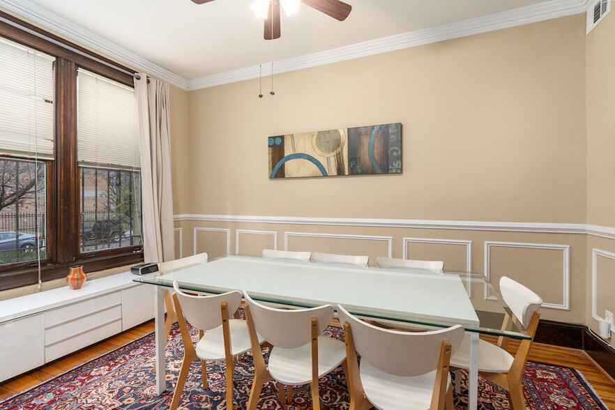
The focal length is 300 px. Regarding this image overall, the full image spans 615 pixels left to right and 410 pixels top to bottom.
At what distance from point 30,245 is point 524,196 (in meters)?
4.30

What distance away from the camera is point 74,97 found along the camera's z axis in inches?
112

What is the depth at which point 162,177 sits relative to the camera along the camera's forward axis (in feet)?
11.9

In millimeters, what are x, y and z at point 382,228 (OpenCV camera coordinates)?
(779, 243, 3131)

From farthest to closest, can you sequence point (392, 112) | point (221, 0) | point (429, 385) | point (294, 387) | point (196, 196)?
point (196, 196), point (392, 112), point (221, 0), point (294, 387), point (429, 385)

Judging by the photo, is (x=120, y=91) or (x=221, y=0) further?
(x=120, y=91)

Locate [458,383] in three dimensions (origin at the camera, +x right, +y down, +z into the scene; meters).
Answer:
(0.96, 1.14, 1.92)

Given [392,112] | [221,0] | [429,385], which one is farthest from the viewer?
[392,112]

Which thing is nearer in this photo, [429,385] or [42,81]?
[429,385]

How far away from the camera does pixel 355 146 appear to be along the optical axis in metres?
3.18

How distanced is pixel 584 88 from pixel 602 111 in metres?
0.35

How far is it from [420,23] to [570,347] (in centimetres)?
313

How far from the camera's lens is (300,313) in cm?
133

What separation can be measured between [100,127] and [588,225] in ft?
14.9

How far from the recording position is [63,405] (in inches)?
73.5

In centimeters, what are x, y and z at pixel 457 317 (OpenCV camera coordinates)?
(63, 47, 126)

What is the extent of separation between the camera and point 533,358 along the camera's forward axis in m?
2.40

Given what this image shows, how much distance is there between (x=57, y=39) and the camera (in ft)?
8.73

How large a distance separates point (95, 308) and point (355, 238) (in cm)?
249

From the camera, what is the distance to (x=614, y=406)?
6.02 ft

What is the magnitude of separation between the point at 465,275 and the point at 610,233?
1.18 m

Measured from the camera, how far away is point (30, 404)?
74.0 inches

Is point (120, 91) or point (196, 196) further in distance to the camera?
point (196, 196)
